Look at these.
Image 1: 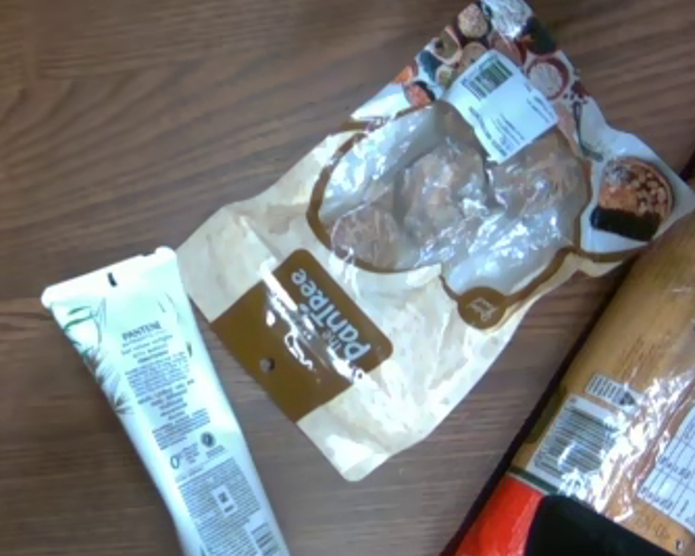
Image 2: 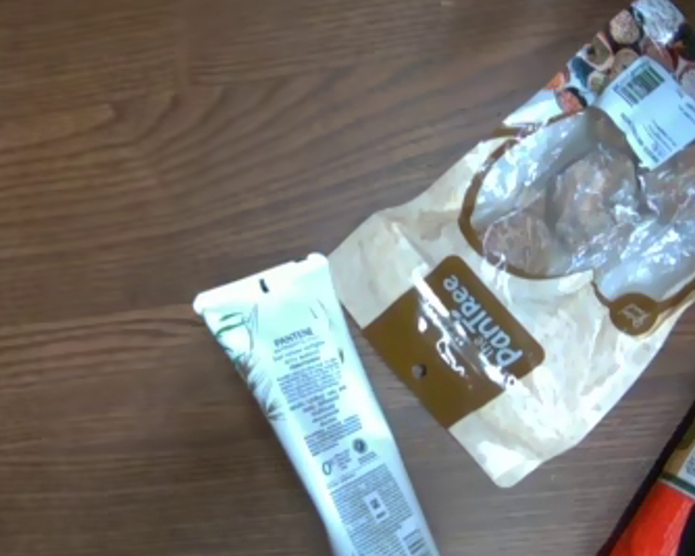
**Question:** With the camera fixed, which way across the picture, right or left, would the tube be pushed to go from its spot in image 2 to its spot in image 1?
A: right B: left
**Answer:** B

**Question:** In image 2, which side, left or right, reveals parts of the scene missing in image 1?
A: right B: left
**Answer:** B

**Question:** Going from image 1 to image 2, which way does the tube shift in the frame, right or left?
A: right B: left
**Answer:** A

